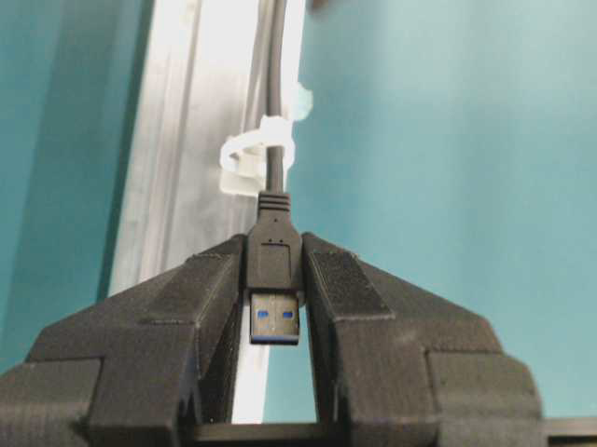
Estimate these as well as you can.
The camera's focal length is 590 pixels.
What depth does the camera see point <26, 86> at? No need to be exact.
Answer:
About 25 cm from the camera.
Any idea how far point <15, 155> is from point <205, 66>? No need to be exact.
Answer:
That's roughly 9 cm.
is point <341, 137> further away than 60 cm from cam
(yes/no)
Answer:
no
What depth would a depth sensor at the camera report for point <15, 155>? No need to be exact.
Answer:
It's roughly 24 cm from the lens.
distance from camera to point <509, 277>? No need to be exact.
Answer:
Estimated at 26 cm.
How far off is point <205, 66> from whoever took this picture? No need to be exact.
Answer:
It's roughly 24 cm from the lens.
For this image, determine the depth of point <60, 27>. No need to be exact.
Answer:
That's 26 cm.
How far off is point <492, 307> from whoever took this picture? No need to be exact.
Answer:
Looks like 26 cm.
